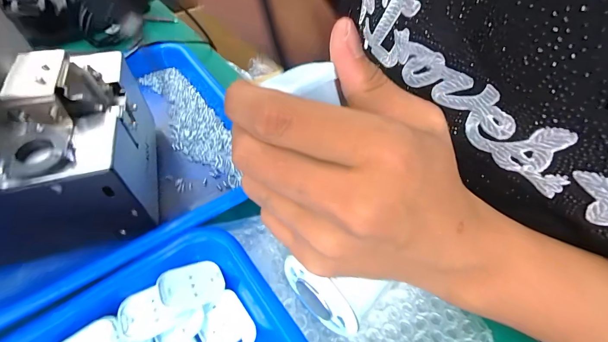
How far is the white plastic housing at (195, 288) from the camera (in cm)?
19.0
